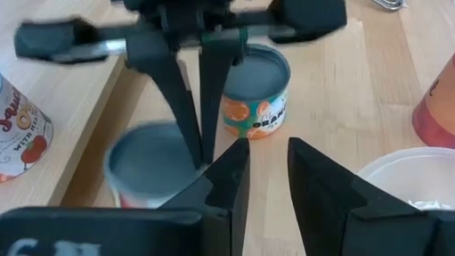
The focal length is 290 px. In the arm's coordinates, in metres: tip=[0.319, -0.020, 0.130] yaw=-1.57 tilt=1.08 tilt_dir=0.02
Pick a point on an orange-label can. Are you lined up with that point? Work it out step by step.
Orange-label can: pixel (255, 100)
Where the gripper would land if it went straight down: (259, 248)
Offset right in the image ≈ -0.001 m
Offset up in the image ≈ 0.088 m
Image right, in the arm's axes = (cos(yaw), sin(yaw)) = (cos(-1.57), sin(-1.57)) = (0.001, -1.000)
Image up, in the arm's axes = (-sin(yaw), cos(yaw)) = (1.000, 0.001)
Move = offset right × image right + offset up × image up = -0.001 × (0.001, -1.000) + 0.088 × (1.000, 0.001) = (0.088, 0.001) m
New position = tip + move = (0.319, -0.020) + (0.088, 0.001) = (0.407, -0.019) m
Distance to move = √(0.088² + 0.001²) = 0.088 m
Lined up (within 0.02 m)? 0.088 ≥ 0.02, so no
